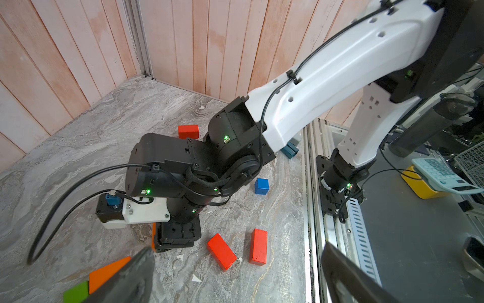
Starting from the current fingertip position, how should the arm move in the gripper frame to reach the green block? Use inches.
The fingertips need to go 9.6 inches left, 8.1 inches down and 3.3 inches forward.
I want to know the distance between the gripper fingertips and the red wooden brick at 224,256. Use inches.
Distance is 10.5 inches.
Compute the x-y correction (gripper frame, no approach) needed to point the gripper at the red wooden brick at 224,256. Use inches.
Aligning the claw with the red wooden brick at 224,256 in the gripper's own frame takes 1.0 inches left and 8.7 inches down.
